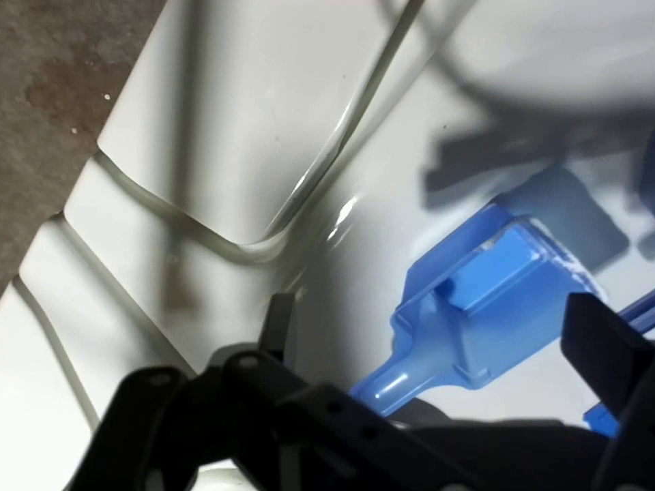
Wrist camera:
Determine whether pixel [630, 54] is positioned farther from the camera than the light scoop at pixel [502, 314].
Nope.
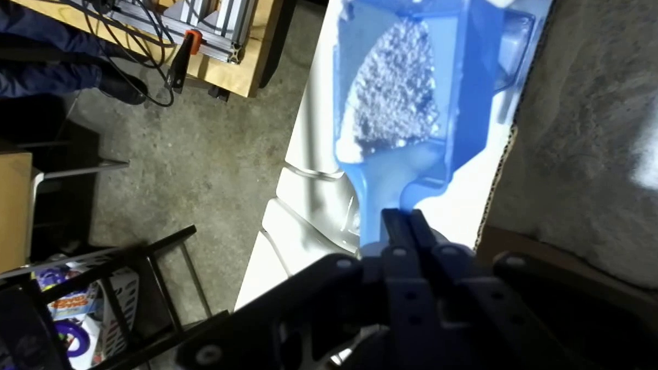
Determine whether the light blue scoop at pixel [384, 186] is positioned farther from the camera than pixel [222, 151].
Nope.
